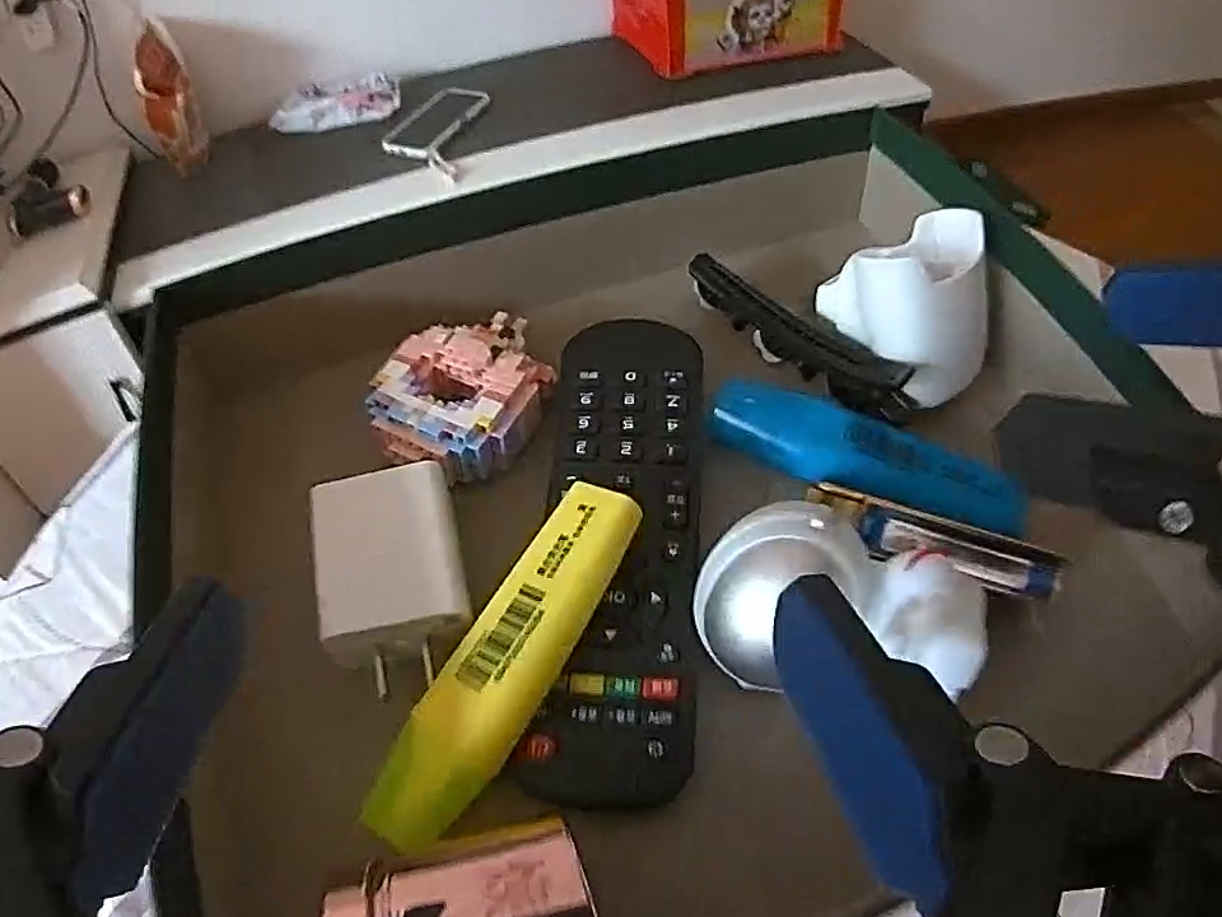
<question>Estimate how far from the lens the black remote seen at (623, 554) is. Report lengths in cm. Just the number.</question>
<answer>19.0</answer>
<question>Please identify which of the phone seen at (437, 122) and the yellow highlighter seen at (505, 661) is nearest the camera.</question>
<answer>yellow highlighter</answer>
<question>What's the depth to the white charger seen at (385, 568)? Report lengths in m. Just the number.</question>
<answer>0.197</answer>
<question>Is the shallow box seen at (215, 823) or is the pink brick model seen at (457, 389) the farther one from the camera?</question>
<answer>pink brick model</answer>
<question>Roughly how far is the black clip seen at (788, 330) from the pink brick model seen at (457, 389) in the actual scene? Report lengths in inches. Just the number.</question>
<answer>4.3</answer>
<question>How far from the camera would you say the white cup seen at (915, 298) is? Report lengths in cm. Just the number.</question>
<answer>20.4</answer>
